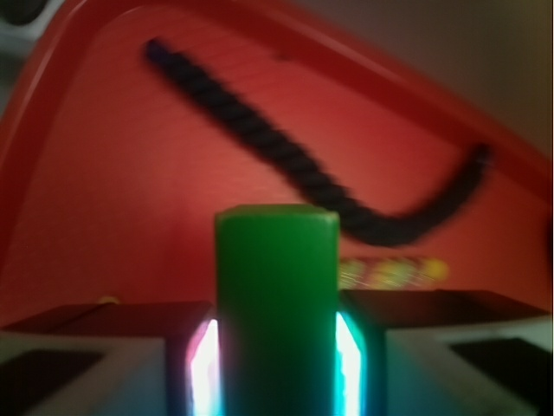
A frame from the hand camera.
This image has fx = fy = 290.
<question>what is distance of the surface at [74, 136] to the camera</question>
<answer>I'd estimate 133 mm.</answer>
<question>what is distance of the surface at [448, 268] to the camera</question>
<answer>I'd estimate 171 mm.</answer>
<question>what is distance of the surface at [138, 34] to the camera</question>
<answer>I'd estimate 134 mm.</answer>
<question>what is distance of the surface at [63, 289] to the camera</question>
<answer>I'd estimate 135 mm.</answer>
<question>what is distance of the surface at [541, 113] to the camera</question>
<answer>I'd estimate 174 mm.</answer>
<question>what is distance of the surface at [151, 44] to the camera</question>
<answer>I'd estimate 134 mm.</answer>
